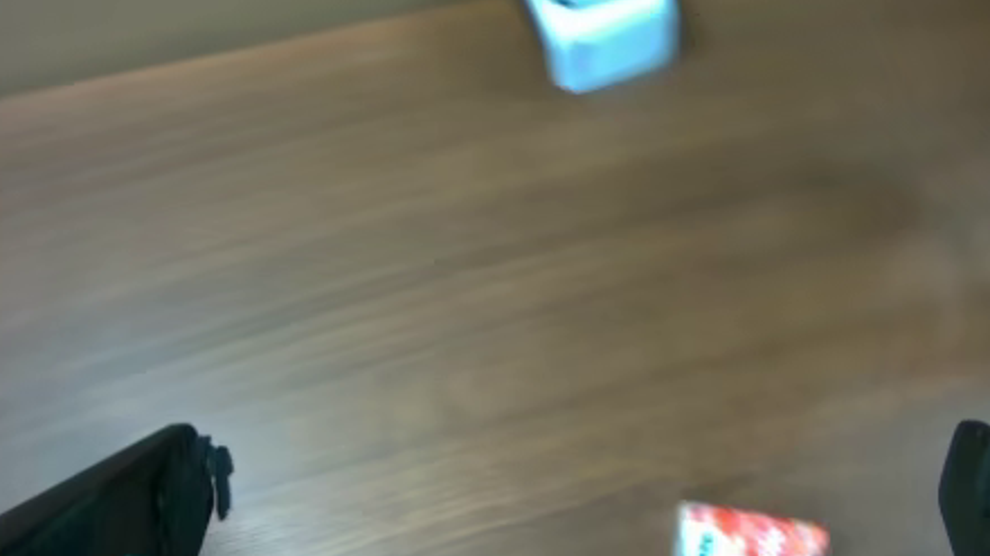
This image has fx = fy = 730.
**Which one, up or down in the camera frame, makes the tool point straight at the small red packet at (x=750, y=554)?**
Down.

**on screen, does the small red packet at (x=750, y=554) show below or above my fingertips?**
Below.

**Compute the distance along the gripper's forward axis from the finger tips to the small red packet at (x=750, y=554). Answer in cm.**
17.2 cm.

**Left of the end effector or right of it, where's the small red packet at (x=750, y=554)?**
Right.

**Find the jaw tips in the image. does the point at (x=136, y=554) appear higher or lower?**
Lower.

